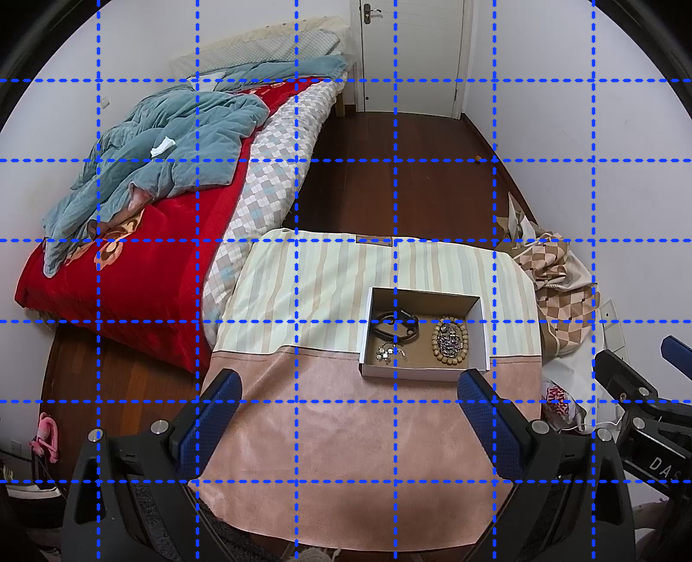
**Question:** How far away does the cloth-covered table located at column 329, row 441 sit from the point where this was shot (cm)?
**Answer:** 34.3 cm or so.

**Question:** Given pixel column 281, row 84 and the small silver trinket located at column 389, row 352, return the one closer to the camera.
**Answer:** Looks like the small silver trinket located at column 389, row 352.

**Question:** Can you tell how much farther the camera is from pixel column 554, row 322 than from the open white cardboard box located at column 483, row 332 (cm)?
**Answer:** Approximately 30.5 cm.

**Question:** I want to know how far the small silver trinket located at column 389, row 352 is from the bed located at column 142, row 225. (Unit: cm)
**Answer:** The distance is about 69.6 cm.

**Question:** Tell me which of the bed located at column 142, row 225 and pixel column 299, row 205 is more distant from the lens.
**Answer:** That's pixel column 299, row 205.

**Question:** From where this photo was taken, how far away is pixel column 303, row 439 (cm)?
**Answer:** The depth is 34.5 cm.

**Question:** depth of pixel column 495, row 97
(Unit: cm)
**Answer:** The depth is 118.4 cm.

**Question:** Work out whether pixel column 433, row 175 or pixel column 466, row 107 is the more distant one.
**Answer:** Pixel column 466, row 107 sits farther back.

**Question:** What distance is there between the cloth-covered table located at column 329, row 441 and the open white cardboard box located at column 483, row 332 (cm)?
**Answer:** I get 27.4 cm.

